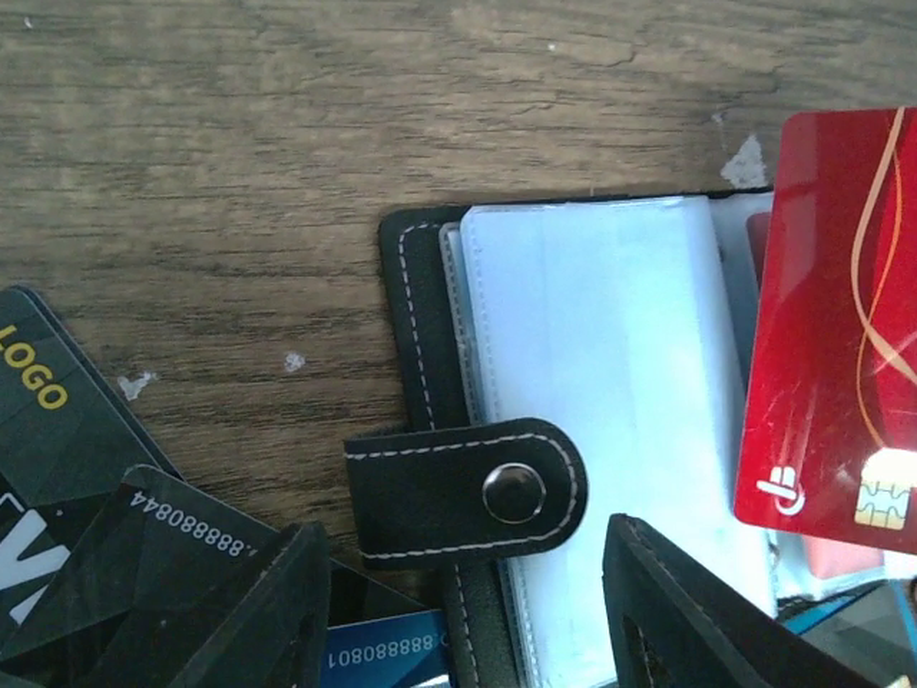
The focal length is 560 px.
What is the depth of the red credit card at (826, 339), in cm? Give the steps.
Real size ≈ 8.4 cm
Endpoints: (826, 112), (826, 536)
Apparent size = 536 - 112 = 424 px
Distance from the camera = focal length * real size / apparent size = 560 * 8.4 / 424 = 11.1 cm
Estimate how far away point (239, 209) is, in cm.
10.5
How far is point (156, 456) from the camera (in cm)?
9.6
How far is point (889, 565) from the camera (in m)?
0.130
